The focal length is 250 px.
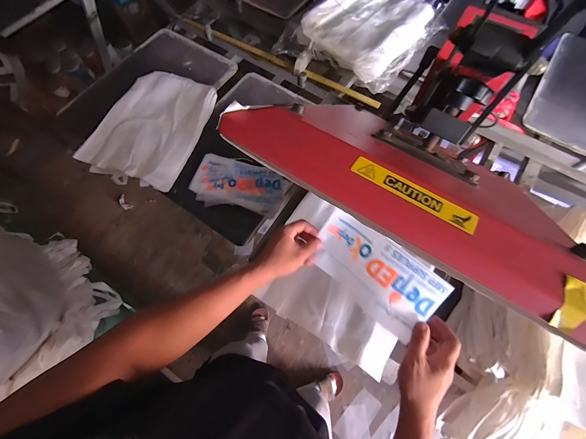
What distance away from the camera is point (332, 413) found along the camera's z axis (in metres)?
1.248

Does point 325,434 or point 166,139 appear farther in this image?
point 166,139

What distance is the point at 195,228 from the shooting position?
1567 mm

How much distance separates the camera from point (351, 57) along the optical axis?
34.56 inches

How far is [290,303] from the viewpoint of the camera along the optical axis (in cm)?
52.9

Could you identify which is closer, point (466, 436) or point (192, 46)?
point (466, 436)

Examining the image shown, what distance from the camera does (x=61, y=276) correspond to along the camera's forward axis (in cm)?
101.5

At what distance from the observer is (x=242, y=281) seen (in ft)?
1.323

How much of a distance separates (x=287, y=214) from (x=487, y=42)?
1.435ft

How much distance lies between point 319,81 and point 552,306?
95.5cm

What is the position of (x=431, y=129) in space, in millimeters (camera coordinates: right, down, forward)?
(171, -111, 309)

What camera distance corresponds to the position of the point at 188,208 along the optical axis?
2.494 feet

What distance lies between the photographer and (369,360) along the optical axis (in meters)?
0.481

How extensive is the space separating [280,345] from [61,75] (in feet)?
7.017

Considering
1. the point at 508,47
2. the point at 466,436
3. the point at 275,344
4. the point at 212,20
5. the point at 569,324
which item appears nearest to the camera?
the point at 569,324

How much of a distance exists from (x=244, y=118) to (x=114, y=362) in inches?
13.06

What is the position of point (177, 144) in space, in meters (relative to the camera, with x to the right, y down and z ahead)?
(-0.389, -0.253, 0.845)

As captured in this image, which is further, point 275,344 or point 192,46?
point 275,344

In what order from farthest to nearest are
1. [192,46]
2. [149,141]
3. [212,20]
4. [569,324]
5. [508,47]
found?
1. [212,20]
2. [192,46]
3. [149,141]
4. [508,47]
5. [569,324]

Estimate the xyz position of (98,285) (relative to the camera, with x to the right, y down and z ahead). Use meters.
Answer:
(-0.861, 0.295, 1.115)

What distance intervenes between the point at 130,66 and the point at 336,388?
170.8cm

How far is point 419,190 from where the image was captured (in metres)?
0.218

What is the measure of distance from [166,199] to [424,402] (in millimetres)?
1669
